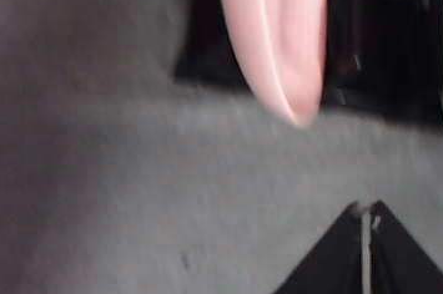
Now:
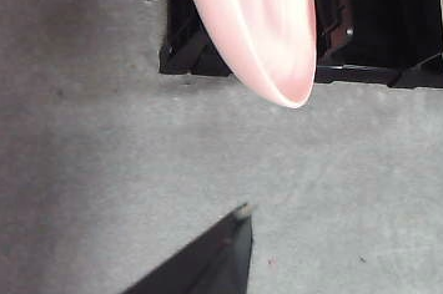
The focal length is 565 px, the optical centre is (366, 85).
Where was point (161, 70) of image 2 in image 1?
[173, 76]
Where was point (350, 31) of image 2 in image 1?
[356, 62]
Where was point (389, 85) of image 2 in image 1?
[387, 121]
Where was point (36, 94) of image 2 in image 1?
[54, 84]
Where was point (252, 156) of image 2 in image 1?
[248, 172]
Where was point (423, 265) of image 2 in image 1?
out of view
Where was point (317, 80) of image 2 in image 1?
[321, 104]
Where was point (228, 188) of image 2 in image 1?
[221, 200]
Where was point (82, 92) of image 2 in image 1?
[97, 89]
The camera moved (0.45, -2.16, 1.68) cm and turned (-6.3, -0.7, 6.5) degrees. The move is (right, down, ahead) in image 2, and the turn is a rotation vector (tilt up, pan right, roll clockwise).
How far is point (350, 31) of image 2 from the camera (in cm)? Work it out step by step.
Same point in image 1: (356, 62)
Lens distortion: small
Without the rotation = (356, 62) rotated by (6.3, 0.7, -6.5) degrees = (357, 0)
Shift in y = 0 − 31 = -31 px
Pixels from centre = 0 − 85 = -85 px
Depth = (focal length × move down − pixels from centre × move ahead) / shift = (565 × (-2.16) − (-85) × 1.68) / (-31) = (-1220.4 − (-142.8)) / (-31) = -1077.6 / (-31) = 34.8 cm
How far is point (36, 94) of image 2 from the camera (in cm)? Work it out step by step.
Same point in image 1: (54, 84)
Lens distortion: small
Without the rotation = (54, 84) rotated by (6.3, 0.7, -6.5) degrees = (60, 57)
Shift in y = 57 − 94 = -37 px
Pixels from centre = 57 − 85 = -28 px
Depth = (focal length × move down − pixels from centre × move ahead) / shift = (565 × (-2.16) − (-28) × 1.68) / (-37) = (-1220.4 − (-47.04)) / (-37) = -1173.36 / (-37) = 31.7 cm
